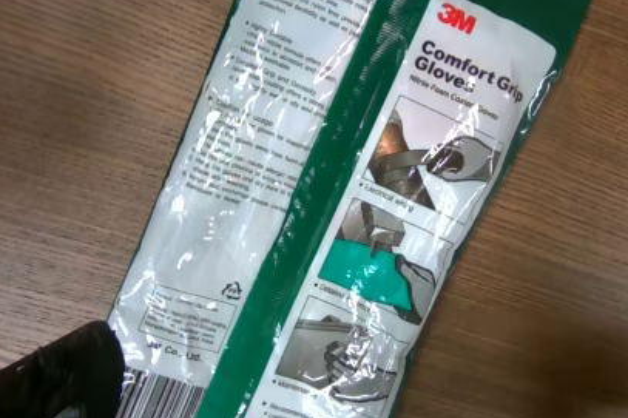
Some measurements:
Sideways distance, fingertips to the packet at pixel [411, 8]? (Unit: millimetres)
right 11
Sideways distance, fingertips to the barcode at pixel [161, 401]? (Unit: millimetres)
left 96
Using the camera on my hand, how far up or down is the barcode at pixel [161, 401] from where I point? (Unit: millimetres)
down 110
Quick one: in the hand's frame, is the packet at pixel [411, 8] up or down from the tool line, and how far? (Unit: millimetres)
up 42
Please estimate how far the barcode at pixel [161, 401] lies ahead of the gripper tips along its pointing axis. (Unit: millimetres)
77
